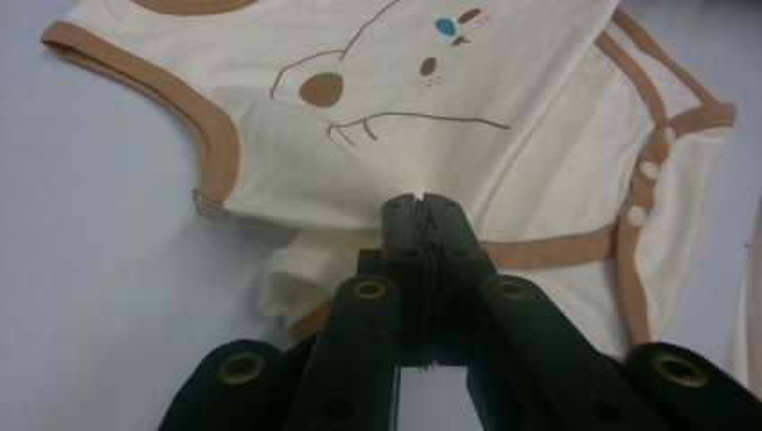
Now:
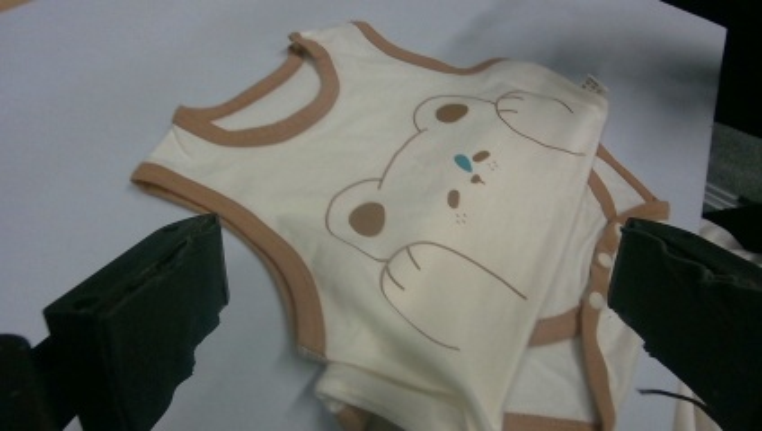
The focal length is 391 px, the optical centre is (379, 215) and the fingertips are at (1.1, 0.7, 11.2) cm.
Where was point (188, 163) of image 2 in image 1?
[115, 29]
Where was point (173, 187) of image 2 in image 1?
[91, 52]
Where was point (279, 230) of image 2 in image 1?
[214, 99]
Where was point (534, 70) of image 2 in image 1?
out of view
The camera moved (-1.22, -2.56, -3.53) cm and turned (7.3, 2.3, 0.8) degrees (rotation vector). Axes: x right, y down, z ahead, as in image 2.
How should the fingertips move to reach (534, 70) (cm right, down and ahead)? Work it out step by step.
Same point in image 1: out of view, so can't triangulate
Depth ≈ 30.6 cm
Right of the camera ≈ 12.3 cm
Down from the camera ≈ -11.4 cm
From the fingertips = (right, down, depth) - fingertips = (12.3, -11.4, 30.6) - (1.1, 0.7, 11.2) = (11.2, -12.1, 19.4) cm
Would closing now pinch that exact spot? no
